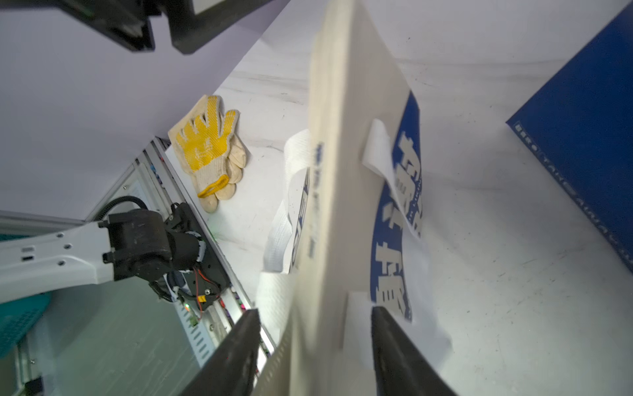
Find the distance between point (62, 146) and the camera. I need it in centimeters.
Approximately 45.0 centimeters.
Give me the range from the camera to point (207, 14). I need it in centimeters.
Roughly 13.1 centimeters.
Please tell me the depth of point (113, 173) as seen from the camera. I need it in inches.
I'd estimate 21.5 inches.
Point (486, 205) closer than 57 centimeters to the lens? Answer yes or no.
yes
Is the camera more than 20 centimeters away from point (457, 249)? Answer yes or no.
yes
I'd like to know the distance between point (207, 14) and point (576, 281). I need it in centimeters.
41.5 centimeters
